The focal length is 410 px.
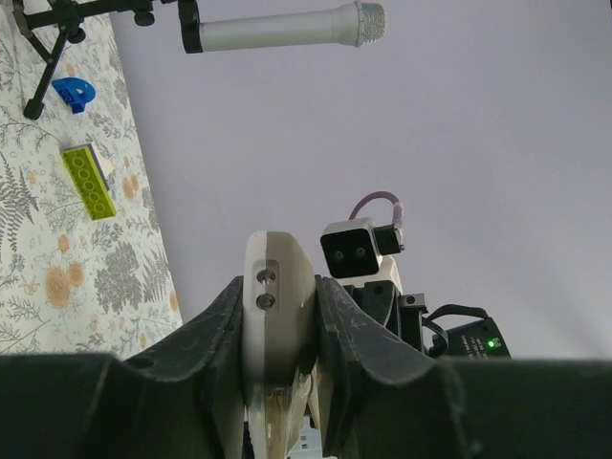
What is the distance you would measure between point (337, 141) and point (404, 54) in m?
0.21

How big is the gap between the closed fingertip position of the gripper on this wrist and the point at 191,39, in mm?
402

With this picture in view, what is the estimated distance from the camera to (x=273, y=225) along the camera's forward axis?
0.83m

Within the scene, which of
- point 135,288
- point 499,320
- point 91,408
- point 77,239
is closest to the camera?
point 91,408

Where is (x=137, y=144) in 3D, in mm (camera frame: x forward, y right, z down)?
(770, -321, -160)

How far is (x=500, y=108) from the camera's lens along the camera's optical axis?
81.3 cm

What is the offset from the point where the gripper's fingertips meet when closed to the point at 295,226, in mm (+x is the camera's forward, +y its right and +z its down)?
(686, -15, -27)

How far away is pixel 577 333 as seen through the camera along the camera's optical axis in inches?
34.16

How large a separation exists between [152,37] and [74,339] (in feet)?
1.99

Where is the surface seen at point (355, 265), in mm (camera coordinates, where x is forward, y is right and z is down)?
(329, 39, 29)

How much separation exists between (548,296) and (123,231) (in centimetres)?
82.8

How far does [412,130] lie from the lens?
818 mm

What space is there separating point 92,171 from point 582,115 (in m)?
0.88

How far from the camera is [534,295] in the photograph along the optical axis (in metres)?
0.86

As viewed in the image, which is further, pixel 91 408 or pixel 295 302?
pixel 295 302

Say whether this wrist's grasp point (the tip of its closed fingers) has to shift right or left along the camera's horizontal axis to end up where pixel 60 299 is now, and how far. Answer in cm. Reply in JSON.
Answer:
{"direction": "left", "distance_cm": 26.0}

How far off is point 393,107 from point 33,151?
619mm

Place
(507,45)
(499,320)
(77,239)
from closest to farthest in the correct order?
(77,239) → (507,45) → (499,320)

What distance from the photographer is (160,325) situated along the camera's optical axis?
69.5cm

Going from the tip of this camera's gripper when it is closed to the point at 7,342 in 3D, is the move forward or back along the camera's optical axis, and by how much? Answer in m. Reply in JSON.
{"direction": "forward", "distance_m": 0.196}

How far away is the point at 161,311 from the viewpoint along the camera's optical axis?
71.5 cm

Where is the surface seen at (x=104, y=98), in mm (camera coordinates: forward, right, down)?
(660, -330, -213)

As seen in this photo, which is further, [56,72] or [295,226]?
[295,226]

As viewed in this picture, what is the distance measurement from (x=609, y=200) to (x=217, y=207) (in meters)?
0.79

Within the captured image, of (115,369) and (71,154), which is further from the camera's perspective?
(71,154)

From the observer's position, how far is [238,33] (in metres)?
0.46

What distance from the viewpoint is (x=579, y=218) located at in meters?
0.84
